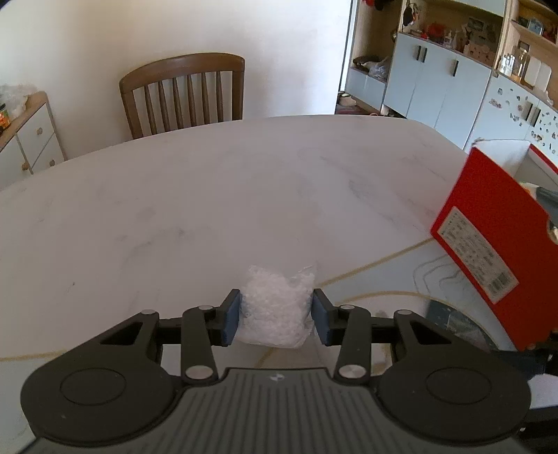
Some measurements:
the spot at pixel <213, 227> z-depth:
235 millimetres
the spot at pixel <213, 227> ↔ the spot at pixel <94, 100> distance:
941 millimetres
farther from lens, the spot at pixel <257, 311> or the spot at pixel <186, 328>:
the spot at pixel <257, 311>
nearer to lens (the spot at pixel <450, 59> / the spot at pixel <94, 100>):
the spot at pixel <94, 100>
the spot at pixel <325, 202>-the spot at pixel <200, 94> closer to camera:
the spot at pixel <325, 202>
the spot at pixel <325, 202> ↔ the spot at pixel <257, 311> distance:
160 millimetres
